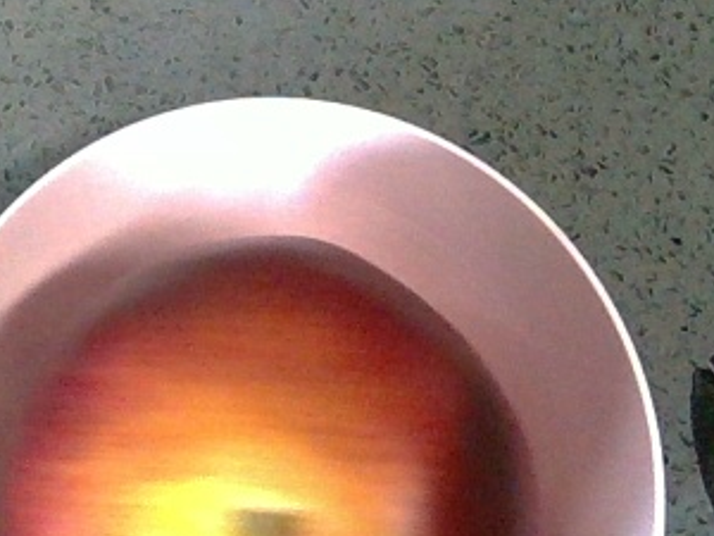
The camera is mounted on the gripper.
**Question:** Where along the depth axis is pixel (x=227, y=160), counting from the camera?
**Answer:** ~0.175 m

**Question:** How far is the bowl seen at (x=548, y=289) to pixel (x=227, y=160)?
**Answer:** ~0.061 m

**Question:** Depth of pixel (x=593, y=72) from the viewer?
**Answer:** ~0.240 m

